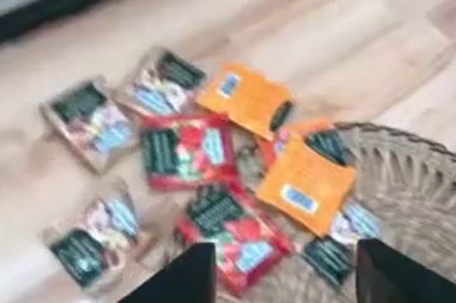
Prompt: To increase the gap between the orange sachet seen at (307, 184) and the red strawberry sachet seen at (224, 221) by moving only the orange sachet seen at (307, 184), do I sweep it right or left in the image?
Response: Right.

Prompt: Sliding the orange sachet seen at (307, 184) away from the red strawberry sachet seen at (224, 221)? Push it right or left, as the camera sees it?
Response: Right.

